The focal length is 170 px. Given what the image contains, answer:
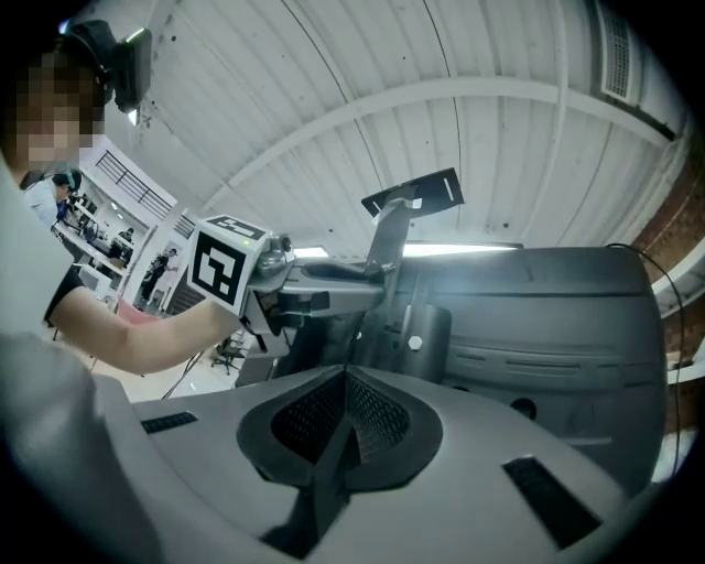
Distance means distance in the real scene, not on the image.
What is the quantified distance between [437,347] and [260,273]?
0.577 feet

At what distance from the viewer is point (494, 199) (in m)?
1.154

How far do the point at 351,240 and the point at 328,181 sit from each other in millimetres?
1011

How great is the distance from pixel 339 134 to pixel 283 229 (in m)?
1.915

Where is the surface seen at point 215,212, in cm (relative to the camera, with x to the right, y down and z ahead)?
(-229.5, -126.0, 231.7)

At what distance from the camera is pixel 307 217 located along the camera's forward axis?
2.291 meters

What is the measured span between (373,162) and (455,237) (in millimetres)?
1258

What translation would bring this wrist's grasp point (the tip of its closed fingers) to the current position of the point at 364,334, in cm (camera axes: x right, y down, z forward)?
(3.0, 2.0, 13.6)

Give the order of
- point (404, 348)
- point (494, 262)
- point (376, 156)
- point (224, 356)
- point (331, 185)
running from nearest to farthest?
point (404, 348), point (494, 262), point (376, 156), point (331, 185), point (224, 356)

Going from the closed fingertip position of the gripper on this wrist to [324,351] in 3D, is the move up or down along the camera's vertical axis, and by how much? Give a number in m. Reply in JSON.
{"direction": "down", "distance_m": 0.066}

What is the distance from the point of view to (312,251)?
2.350 metres

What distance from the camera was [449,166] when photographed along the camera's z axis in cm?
109.0

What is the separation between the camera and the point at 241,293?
12.5 centimetres

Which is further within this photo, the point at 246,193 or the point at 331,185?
the point at 246,193

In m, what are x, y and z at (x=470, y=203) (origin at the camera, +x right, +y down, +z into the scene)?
(1.167, -0.780, 1.301)

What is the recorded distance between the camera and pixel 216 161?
154.9cm

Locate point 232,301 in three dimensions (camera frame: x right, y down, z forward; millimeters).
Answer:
(-99, 14, 127)

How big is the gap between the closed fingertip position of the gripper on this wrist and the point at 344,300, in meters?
0.062

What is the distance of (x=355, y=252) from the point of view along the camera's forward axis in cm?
278.7

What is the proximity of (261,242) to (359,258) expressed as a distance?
9.167ft

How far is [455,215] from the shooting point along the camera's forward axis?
149.8 cm

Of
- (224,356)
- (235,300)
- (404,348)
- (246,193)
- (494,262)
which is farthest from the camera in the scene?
(224,356)

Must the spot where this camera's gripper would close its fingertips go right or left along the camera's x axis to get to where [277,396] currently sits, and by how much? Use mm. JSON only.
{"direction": "left", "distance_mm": 25}

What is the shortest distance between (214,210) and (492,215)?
3.944 m

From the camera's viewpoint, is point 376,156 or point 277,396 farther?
point 376,156

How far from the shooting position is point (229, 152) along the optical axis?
1.432m

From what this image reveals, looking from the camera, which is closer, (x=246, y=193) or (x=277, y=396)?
(x=277, y=396)
